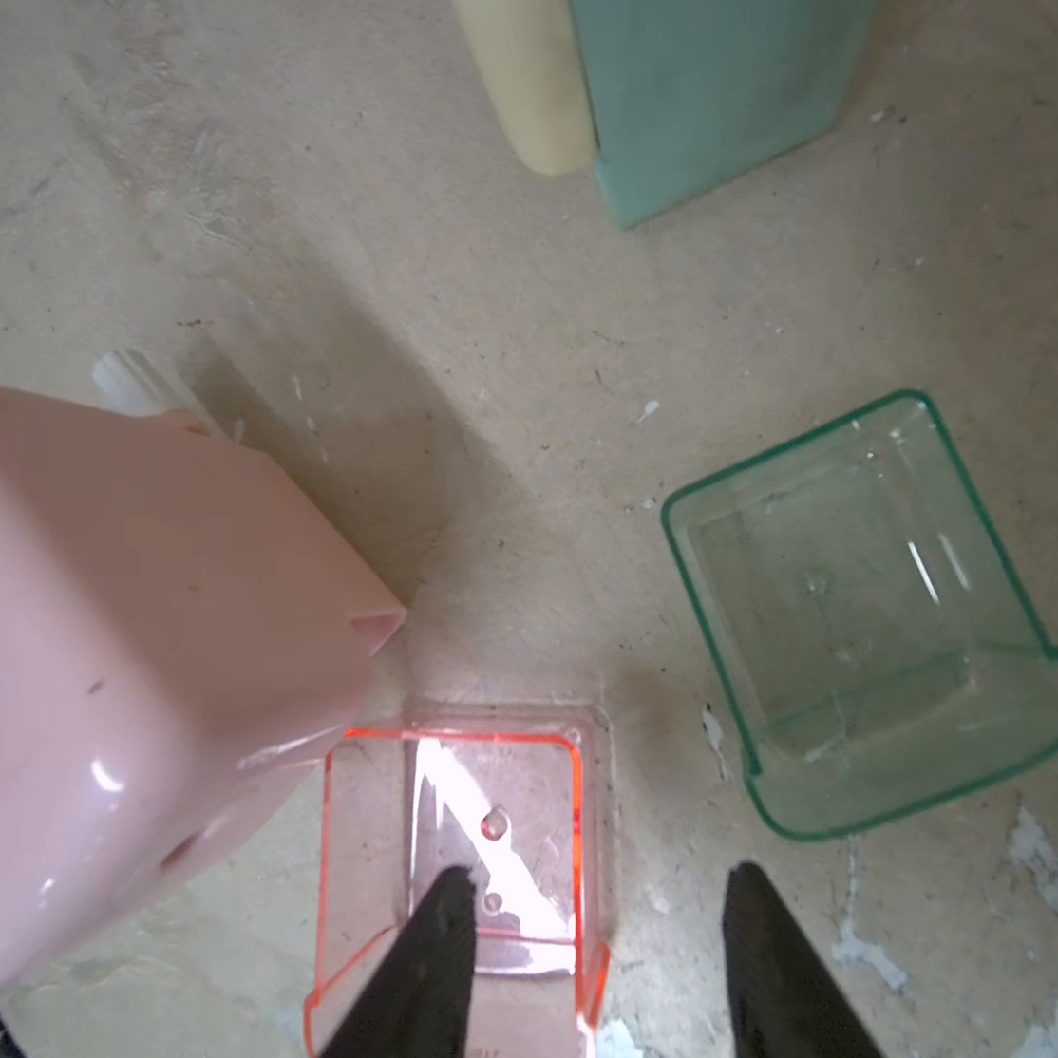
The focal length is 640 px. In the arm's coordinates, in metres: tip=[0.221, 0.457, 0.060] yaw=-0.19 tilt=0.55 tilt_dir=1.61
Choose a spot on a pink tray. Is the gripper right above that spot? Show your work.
Pink tray: pixel (475, 790)
Where the gripper would land: (626, 796)
Offset right in the image ≈ -0.036 m
Offset up in the image ≈ -0.001 m
Image right, in the arm's axes = (cos(yaw), sin(yaw)) = (cos(-0.19), sin(-0.19)) = (0.982, -0.189)
Image up, in the arm's axes = (-sin(yaw), cos(yaw)) = (0.189, 0.982)
Move = offset right × image right + offset up × image up = -0.036 × (0.982, -0.189) + (-0.001) × (0.189, 0.982) = (-0.036, 0.006) m
Goal = tip + move = (0.221, 0.457) + (-0.036, 0.006) = (0.185, 0.463) m
Distance to move = √((-0.036)² + 0.006²) = 0.036 m
Lined up (within 0.02 m)? 0.036 ≥ 0.02, so no
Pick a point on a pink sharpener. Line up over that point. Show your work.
Pink sharpener: pixel (9, 659)
Where the gripper would land: (626, 796)
Offset right in the image ≈ -0.067 m
Offset up in the image ≈ 0.035 m
Image right, in the arm's axes = (cos(yaw), sin(yaw)) = (cos(-0.19), sin(-0.19)) = (0.982, -0.189)
Image up, in the arm's axes = (-sin(yaw), cos(yaw)) = (0.189, 0.982)
Move = offset right × image right + offset up × image up = -0.067 × (0.982, -0.189) + 0.035 × (0.189, 0.982) = (-0.059, 0.047) m
Goal = tip + move = (0.221, 0.457) + (-0.059, 0.047) = (0.162, 0.504) m
Distance to move = √((-0.059)² + 0.047²) = 0.075 m
Lined up already (within 0.02 m)? 0.075 ≥ 0.02, so no
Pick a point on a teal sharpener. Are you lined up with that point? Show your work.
Teal sharpener: pixel (673, 66)
Where the gripper would land: (626, 796)
Offset right in the image ≈ 0.013 m
Offset up in the image ≈ 0.119 m
Image right, in the arm's axes = (cos(yaw), sin(yaw)) = (cos(-0.19), sin(-0.19)) = (0.982, -0.189)
Image up, in the arm's axes = (-sin(yaw), cos(yaw)) = (0.189, 0.982)
Move = offset right × image right + offset up × image up = 0.013 × (0.982, -0.189) + 0.119 × (0.189, 0.982) = (0.035, 0.114) m
Goal = tip + move = (0.221, 0.457) + (0.035, 0.114) = (0.256, 0.571) m
Distance to move = √(0.035² + 0.114²) = 0.119 m
Lined up (within 0.02 m)? 0.119 ≥ 0.02, so no
